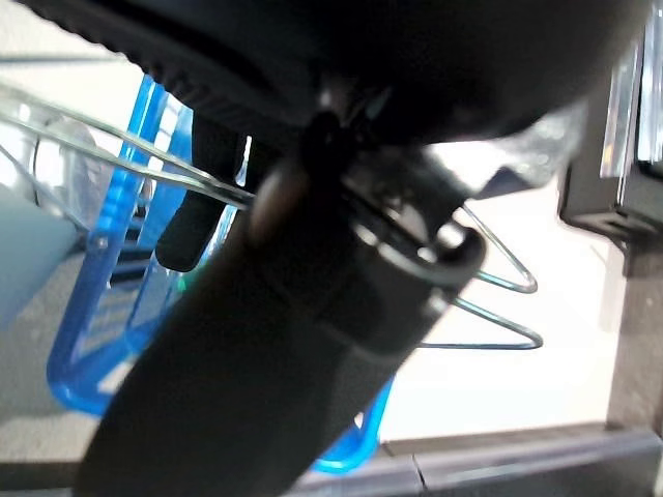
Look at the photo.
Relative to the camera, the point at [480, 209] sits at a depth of 72.8 centimetres.
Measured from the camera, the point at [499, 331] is 77.4 centimetres away.
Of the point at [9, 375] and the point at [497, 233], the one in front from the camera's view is the point at [9, 375].
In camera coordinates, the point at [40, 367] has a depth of 44.7 centimetres.
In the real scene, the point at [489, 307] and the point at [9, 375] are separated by 90.6 centimetres, point to point.
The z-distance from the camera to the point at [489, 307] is 75.7 centimetres.
